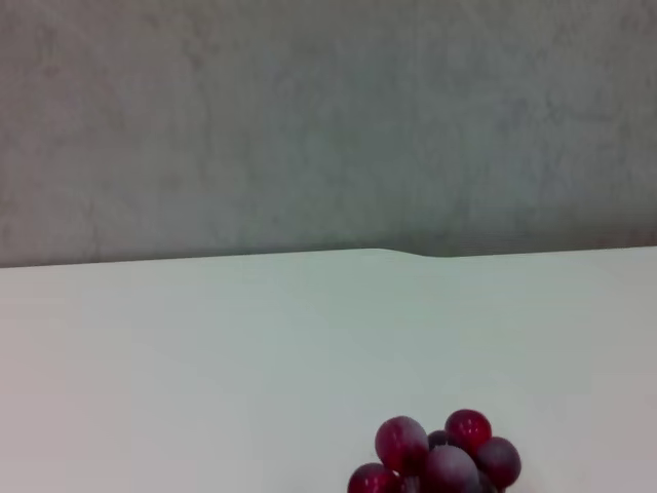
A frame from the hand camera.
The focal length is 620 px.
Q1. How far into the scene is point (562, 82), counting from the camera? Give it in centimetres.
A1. 46.4 cm

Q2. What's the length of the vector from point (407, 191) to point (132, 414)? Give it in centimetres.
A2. 26.7 cm

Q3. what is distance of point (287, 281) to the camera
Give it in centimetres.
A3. 46.4 cm

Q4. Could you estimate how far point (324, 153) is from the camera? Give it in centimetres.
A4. 47.7 cm

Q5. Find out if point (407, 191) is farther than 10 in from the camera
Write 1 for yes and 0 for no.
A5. 1

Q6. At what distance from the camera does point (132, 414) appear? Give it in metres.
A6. 0.335 m

